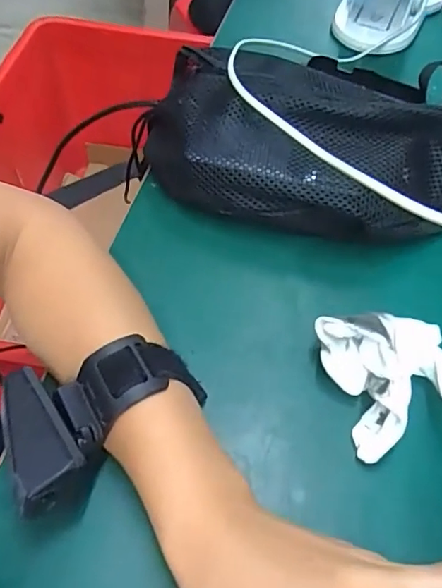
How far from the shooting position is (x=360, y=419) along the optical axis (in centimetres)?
31.7

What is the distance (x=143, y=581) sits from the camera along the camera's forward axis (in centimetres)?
28.8

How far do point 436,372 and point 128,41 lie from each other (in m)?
0.71

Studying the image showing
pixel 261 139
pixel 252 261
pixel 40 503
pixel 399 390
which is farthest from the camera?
pixel 252 261

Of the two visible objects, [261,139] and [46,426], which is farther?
[261,139]

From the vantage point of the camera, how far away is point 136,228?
0.40 metres

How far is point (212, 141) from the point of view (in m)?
0.36

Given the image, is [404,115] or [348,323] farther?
[404,115]

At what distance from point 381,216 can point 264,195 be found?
0.256ft

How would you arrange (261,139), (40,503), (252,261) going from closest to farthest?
(40,503)
(261,139)
(252,261)

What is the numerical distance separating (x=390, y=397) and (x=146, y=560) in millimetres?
150

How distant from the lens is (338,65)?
18.01 inches

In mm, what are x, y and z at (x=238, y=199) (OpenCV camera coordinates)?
(12, -66, 361)

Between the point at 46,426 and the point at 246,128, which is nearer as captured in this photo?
the point at 46,426

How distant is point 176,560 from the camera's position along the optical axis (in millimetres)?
237

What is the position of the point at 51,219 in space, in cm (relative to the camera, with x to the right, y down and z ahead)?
(-10.5, -4.7, 33.2)

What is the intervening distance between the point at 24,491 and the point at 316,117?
0.28 metres

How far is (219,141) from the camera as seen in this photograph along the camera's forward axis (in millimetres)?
358

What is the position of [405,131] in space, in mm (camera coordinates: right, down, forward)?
(131, -115, 363)

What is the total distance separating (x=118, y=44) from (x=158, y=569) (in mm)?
747

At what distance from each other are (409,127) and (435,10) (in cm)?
26.9

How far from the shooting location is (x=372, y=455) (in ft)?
0.99

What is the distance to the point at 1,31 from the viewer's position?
4.989 feet
